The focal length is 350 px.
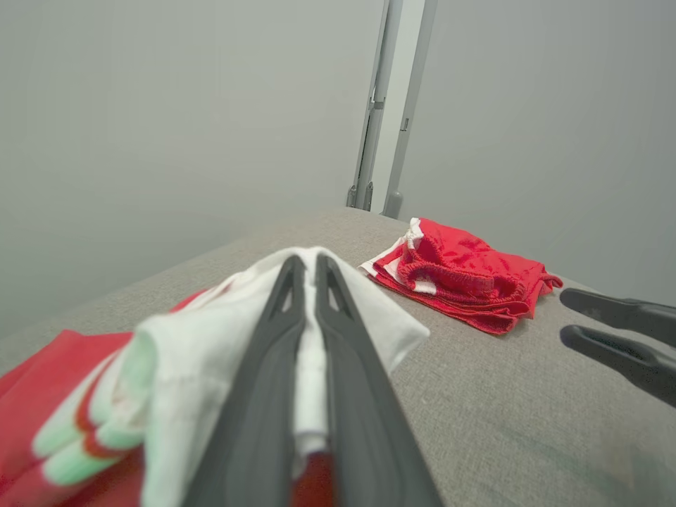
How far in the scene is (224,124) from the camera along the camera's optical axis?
639 mm

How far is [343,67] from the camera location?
864 mm

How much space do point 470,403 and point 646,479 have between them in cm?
11.5

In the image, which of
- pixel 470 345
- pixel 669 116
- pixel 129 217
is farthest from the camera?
pixel 669 116

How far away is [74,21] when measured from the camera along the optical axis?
396 mm

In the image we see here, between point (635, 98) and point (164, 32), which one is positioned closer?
point (164, 32)

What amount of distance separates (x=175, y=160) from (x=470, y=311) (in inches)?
20.80

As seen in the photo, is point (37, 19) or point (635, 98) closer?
point (37, 19)

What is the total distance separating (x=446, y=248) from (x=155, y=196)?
1.604 feet

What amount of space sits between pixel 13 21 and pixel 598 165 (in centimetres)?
104.2

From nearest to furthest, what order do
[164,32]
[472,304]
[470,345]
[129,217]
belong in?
[470,345]
[472,304]
[164,32]
[129,217]

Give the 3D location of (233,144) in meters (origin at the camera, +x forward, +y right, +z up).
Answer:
(0.674, -0.209, 0.219)

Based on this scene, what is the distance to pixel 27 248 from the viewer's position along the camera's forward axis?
17.80 inches

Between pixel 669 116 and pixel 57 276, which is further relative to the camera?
pixel 669 116

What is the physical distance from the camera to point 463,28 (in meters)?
0.822

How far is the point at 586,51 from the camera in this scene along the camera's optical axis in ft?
2.333

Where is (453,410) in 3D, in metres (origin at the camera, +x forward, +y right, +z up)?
(0.237, 0.077, -0.105)

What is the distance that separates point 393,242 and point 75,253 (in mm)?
484

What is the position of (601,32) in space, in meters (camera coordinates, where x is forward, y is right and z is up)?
(0.689, 0.537, 0.450)

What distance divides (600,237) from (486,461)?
81.5 cm

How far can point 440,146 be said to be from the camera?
957mm

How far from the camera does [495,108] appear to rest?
85.4cm

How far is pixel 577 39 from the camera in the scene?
71.4 cm
